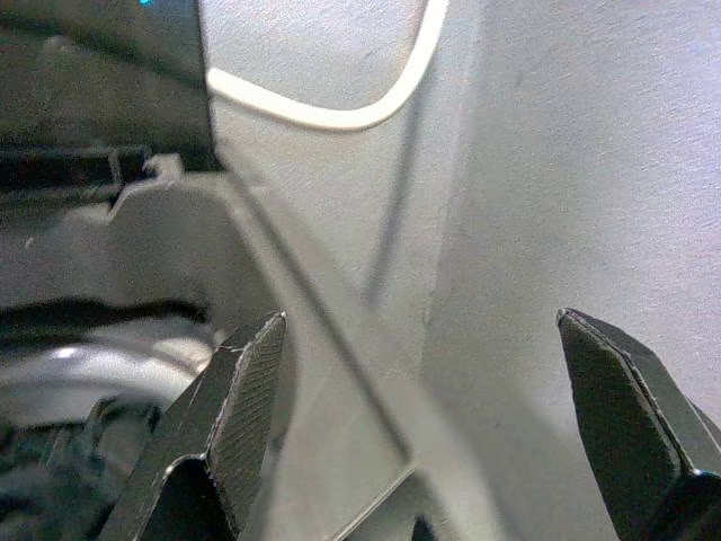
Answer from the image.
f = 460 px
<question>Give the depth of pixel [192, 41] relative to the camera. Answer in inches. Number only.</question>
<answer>11.8</answer>
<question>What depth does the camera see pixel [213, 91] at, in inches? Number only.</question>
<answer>12.6</answer>
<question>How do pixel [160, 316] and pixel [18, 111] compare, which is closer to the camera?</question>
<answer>pixel [18, 111]</answer>
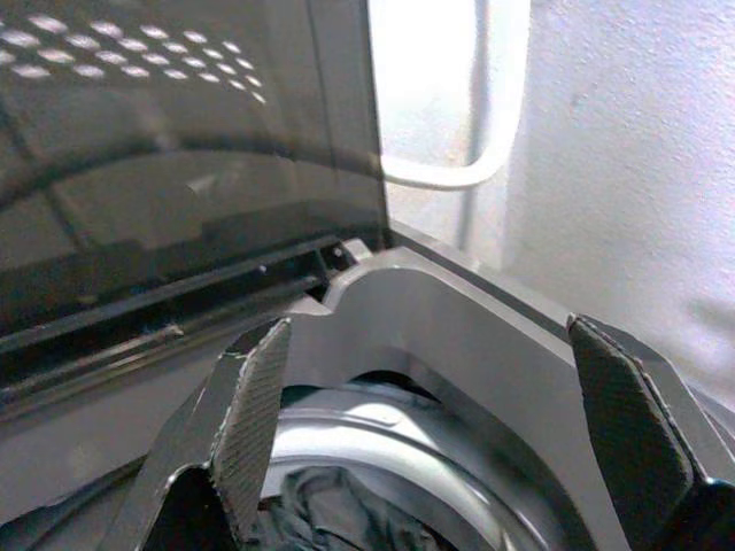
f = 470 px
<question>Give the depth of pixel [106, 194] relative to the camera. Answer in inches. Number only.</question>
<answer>10.0</answer>
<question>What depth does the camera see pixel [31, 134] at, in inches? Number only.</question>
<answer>8.9</answer>
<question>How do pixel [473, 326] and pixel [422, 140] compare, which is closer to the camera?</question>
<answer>pixel [473, 326]</answer>
